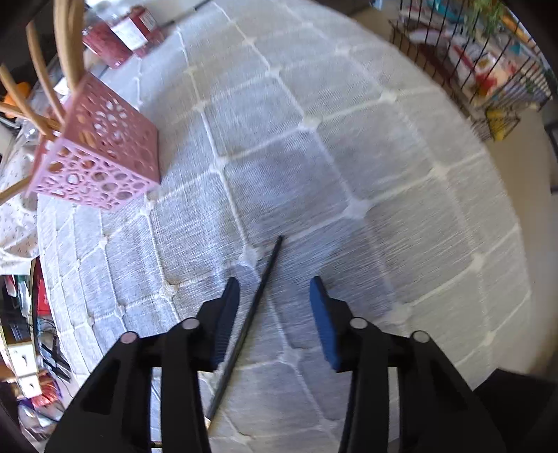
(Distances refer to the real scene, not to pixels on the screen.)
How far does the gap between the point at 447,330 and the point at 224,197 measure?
183 mm

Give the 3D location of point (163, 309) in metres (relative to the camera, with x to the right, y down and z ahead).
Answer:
(-0.086, 0.062, 0.142)

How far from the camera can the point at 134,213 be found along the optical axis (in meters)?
0.159

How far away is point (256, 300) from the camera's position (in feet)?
0.426

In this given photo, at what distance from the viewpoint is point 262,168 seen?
14.1 cm

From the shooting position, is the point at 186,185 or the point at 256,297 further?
the point at 186,185

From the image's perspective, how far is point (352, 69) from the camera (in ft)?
0.450

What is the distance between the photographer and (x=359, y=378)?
0.163 ft

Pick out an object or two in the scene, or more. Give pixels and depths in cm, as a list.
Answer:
- pink holder (101,153): 9.4 cm

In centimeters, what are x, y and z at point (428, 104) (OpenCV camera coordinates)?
(12.7, -10.5, 12.0)

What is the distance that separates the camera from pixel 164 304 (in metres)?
0.143

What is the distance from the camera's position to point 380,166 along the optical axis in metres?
0.125

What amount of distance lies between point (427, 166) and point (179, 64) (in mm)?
272

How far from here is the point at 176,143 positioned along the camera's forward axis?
0.523ft

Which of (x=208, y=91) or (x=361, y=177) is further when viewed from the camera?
(x=208, y=91)

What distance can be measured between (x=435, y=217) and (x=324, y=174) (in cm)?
8.1

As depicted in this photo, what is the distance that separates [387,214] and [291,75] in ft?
0.449

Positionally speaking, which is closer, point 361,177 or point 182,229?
point 361,177
